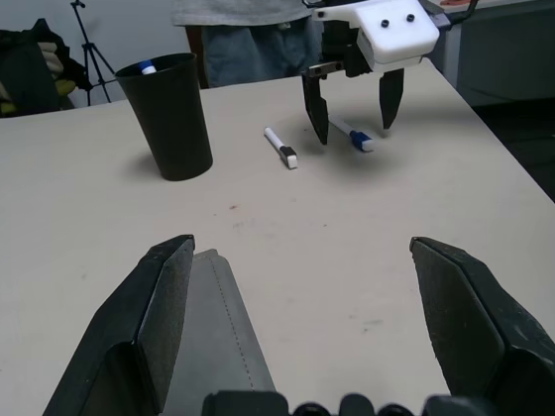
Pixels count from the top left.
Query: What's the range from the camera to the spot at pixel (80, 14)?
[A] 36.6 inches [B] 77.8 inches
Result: B
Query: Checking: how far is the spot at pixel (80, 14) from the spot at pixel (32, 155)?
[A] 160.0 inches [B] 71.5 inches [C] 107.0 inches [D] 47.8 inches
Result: B
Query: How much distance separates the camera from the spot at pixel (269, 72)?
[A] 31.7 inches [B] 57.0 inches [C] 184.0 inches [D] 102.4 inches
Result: A
